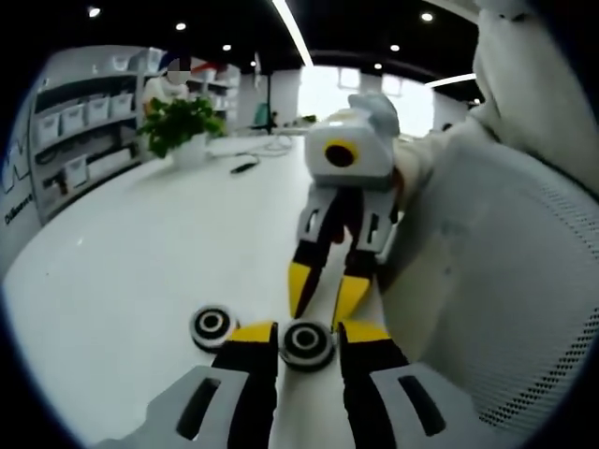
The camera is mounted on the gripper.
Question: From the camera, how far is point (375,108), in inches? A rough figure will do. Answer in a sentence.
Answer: From the lens, point (375,108) is about 5 inches away.

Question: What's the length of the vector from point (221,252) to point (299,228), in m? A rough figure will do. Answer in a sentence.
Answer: Measured point to point, point (221,252) and point (299,228) are 0.12 meters apart.

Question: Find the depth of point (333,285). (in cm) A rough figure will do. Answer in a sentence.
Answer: Point (333,285) appears at a camera distance of 20 centimeters.

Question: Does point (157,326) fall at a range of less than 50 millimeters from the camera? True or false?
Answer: False.

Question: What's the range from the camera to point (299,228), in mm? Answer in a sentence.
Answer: In this image, the depth of point (299,228) is roughly 189 millimeters.

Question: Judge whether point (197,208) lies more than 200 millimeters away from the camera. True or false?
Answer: True.

